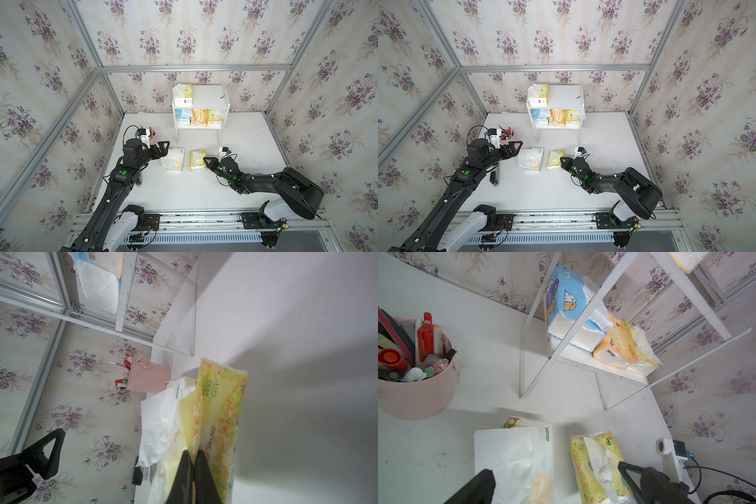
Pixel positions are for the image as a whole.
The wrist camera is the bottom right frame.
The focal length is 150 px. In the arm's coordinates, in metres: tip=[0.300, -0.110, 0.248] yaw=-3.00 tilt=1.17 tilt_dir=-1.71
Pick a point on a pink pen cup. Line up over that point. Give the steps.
Pink pen cup: pixel (410, 394)
Going straight down, the gripper lands at: (490, 493)
Error right in the image: about -0.133 m
Error up in the image: about 0.088 m
Image right, in the arm's axes = (cos(yaw), sin(yaw)) = (cos(-3.00), sin(-3.00)) = (-0.990, -0.141)
Image up, in the arm's axes = (-sin(yaw), cos(yaw)) = (0.141, -0.990)
Move = error right * image right + error up * image up = -0.133 * (-0.990, -0.141) + 0.088 * (0.141, -0.990) = (0.144, -0.068) m
Target = tip + move = (0.300, -0.110) + (0.144, -0.068) = (0.444, -0.178) m
Length of the move = sqrt(0.144^2 + (-0.068)^2) = 0.159 m
Lined up before the move (within 0.02 m)? 0.159 >= 0.02, so no
